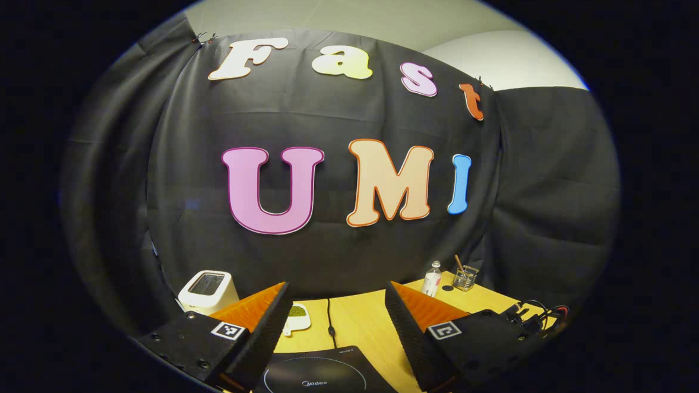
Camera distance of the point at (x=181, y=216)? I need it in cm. 42 cm
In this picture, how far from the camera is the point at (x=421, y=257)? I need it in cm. 70 cm
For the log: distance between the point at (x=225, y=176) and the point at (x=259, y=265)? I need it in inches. 13 in
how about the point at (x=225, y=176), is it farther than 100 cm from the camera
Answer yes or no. no
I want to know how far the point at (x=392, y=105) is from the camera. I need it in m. 0.59 m
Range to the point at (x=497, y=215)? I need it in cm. 84 cm
